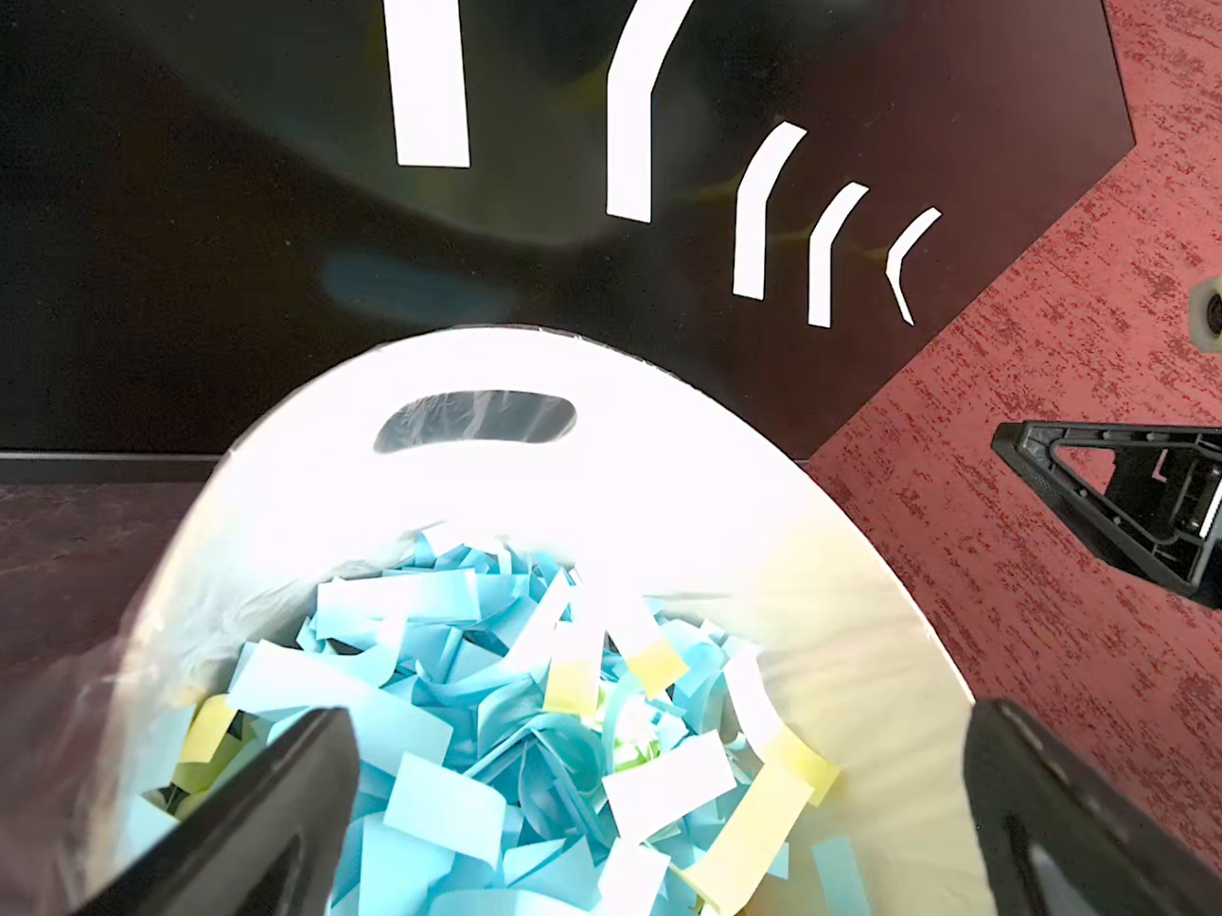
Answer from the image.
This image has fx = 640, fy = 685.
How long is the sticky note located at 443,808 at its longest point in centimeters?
3.3
